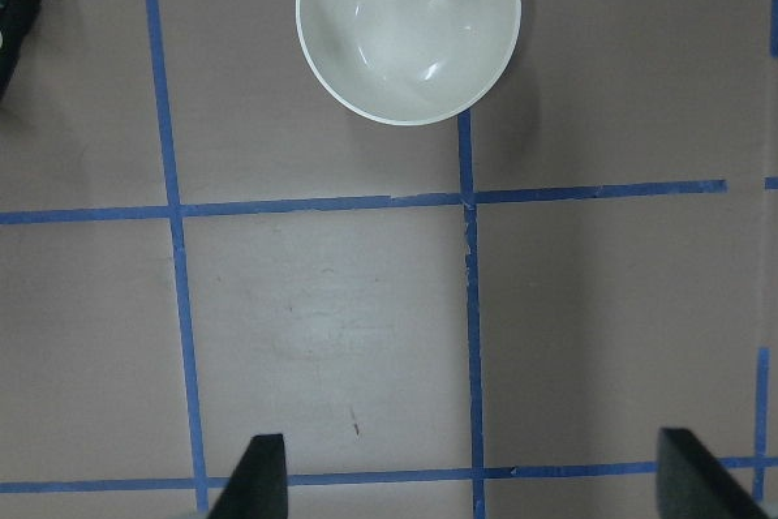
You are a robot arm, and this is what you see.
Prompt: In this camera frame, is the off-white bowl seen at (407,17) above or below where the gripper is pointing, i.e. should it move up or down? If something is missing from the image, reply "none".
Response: up

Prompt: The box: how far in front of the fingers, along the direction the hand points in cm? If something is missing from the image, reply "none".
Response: none

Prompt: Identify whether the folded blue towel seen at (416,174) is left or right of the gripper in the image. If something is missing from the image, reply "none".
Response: none

